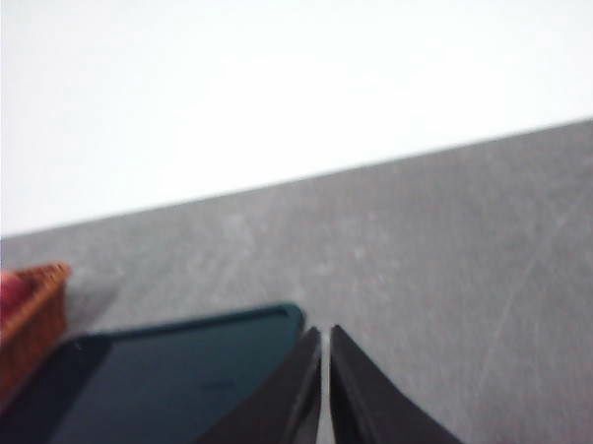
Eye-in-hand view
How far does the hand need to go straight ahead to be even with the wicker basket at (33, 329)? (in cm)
About 28.0 cm, forward only.

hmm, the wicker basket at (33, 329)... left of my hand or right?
For the wicker basket at (33, 329), it's left.

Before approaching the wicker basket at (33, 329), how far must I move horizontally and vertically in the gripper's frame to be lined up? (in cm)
The gripper should go 29.1 cm left and 17.9 cm down.

